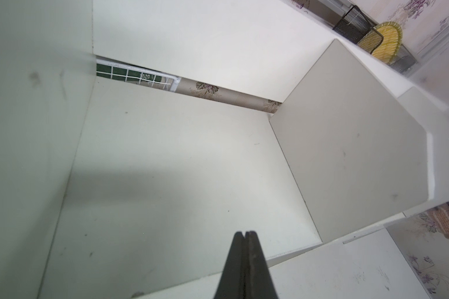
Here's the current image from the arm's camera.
[INFO] vertical end effector jog to the bookshelf seen at (157, 151) in wrist frame: 0.7 cm up
[INFO] the bookshelf seen at (157, 151) forward distance from tips along the gripper's axis: 6.3 cm
[INFO] sideways offset of the bookshelf seen at (157, 151) from fingertips: 6.7 cm left
